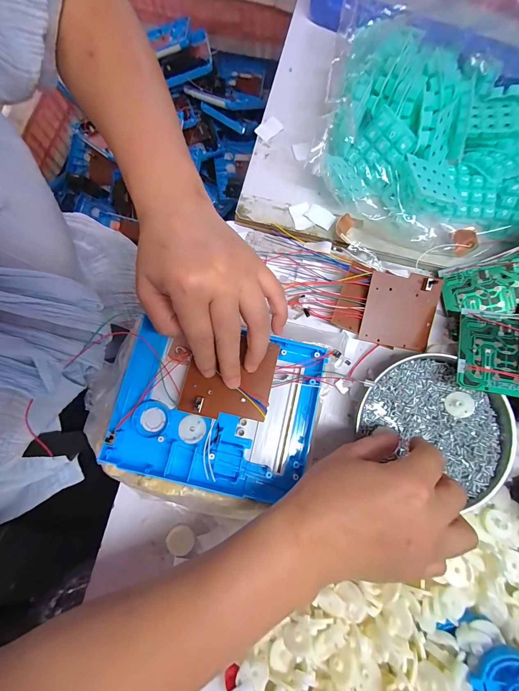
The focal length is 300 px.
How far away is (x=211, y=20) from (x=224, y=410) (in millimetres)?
1078

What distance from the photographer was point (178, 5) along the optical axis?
2.578ft

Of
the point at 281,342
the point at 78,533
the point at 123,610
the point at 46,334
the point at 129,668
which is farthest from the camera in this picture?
the point at 78,533

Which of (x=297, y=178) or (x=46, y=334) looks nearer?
(x=46, y=334)

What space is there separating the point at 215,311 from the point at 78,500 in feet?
2.729

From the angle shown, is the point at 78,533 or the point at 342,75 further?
the point at 78,533

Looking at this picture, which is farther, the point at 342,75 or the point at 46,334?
the point at 342,75

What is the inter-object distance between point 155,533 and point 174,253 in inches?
9.63

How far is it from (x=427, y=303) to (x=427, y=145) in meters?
0.155

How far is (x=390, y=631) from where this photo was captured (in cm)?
23.5

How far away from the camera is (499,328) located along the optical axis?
0.265 meters

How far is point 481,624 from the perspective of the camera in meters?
0.229

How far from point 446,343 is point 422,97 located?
233 mm

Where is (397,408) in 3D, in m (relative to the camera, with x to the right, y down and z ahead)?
(0.130, 0.060, 0.282)

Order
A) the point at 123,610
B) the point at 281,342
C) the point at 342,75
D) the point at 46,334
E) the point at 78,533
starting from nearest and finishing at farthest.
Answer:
the point at 123,610 < the point at 46,334 < the point at 281,342 < the point at 342,75 < the point at 78,533

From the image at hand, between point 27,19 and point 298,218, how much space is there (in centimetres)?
23.6

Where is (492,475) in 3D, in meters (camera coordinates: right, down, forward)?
(0.205, 0.115, 0.264)

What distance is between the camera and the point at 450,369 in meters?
0.281

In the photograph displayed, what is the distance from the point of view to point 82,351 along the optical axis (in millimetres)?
236

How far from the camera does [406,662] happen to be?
232 mm

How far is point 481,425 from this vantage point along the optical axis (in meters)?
0.274

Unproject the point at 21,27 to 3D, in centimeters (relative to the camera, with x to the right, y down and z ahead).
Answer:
(-15.1, -20.2, 19.0)

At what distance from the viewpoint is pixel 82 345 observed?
0.765ft
